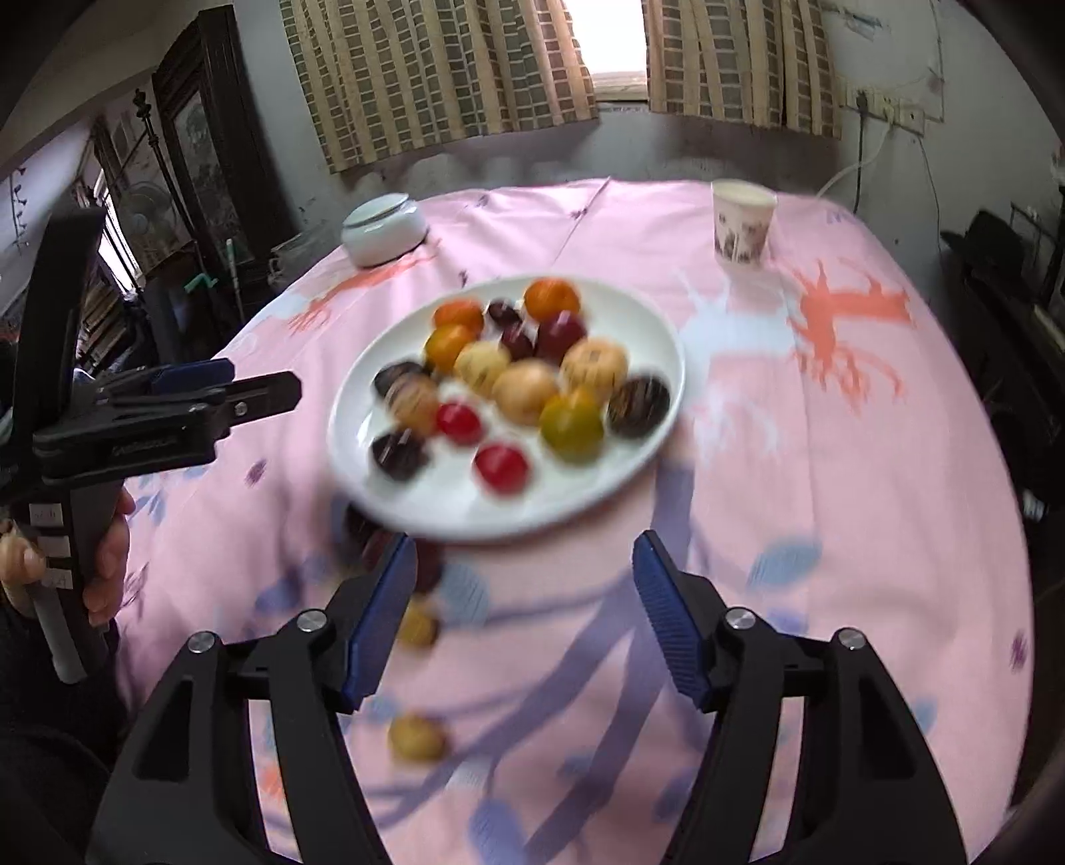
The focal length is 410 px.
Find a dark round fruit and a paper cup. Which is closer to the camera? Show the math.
Dark round fruit: at (638, 406), depth ≈ 22.9 cm
Paper cup: at (745, 208), depth ≈ 31.0 cm
Comparison: 22.9 < 31.0
Answer: dark round fruit
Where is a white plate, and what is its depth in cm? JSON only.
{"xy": [445, 503], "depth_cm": 24.5}
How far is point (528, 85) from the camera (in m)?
0.746
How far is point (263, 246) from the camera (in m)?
1.325
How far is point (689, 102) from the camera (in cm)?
66.1
